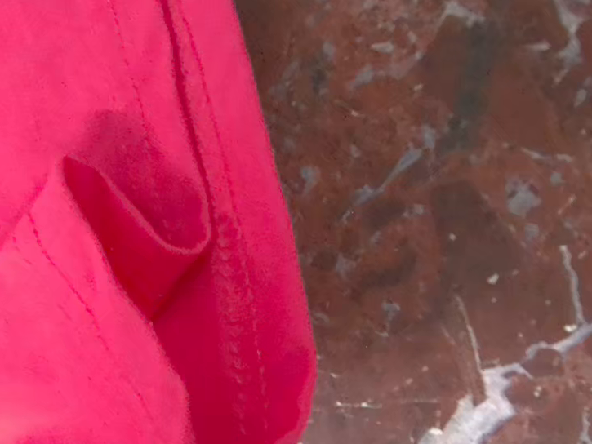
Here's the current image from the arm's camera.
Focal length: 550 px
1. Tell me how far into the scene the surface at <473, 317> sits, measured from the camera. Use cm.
15.2 centimetres
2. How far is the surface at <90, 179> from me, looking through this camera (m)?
0.129 metres
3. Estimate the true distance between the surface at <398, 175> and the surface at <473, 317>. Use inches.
1.6 inches
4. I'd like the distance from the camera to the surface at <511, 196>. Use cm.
15.2 centimetres
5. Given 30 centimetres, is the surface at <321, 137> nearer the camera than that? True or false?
True
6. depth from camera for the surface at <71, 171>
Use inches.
5.1 inches
